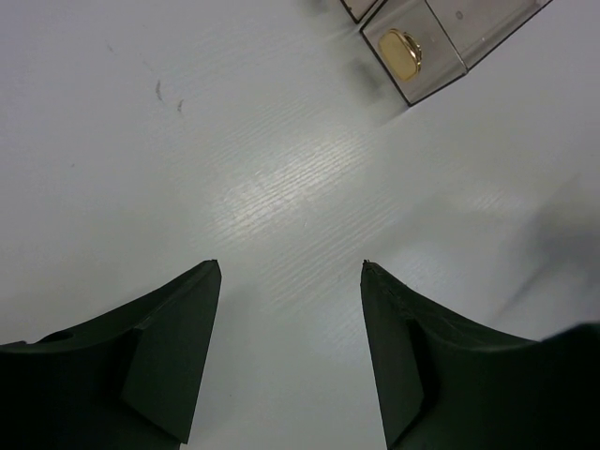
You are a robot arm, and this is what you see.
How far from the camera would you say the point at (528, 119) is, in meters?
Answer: 0.367
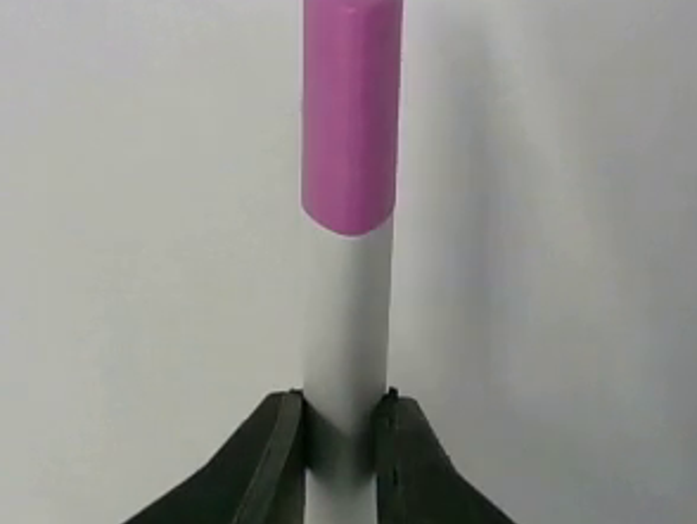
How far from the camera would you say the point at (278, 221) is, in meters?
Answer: 0.198
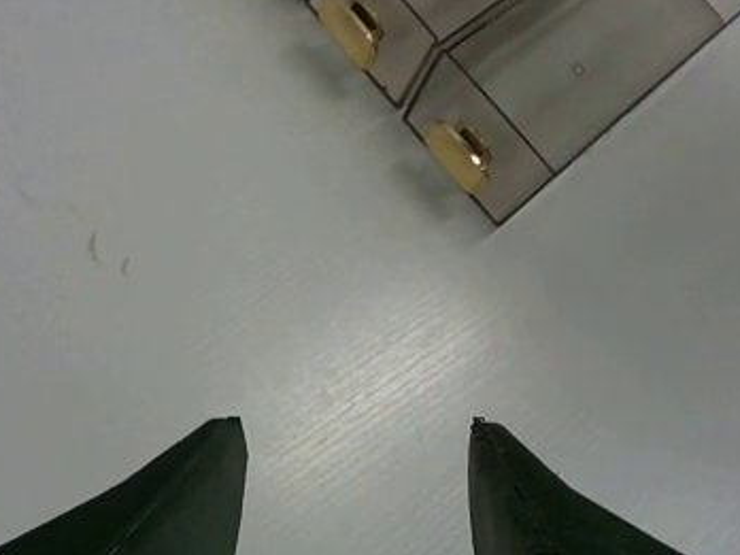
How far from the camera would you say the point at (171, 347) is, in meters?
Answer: 0.382
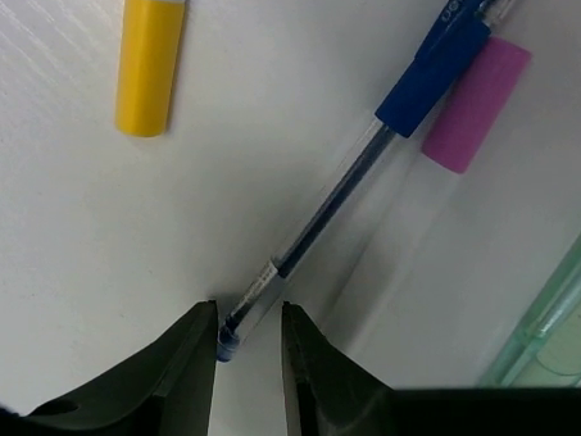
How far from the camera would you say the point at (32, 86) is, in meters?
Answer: 0.121
